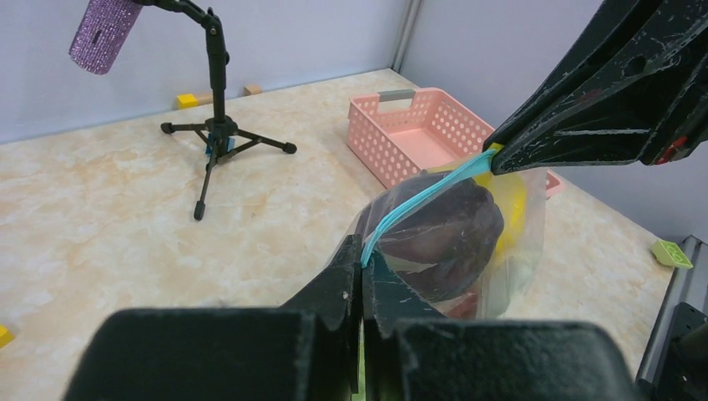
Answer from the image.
What's the distance between the spot at column 588, row 236 and the spot at column 61, row 142 (millimeters)? Answer: 796 mm
Under 190 mm from the camera, the spot at column 94, row 177? Answer: No
Tell me: the spot at column 495, row 343 or the spot at column 588, row 236, which is nearer the camera? Answer: The spot at column 495, row 343
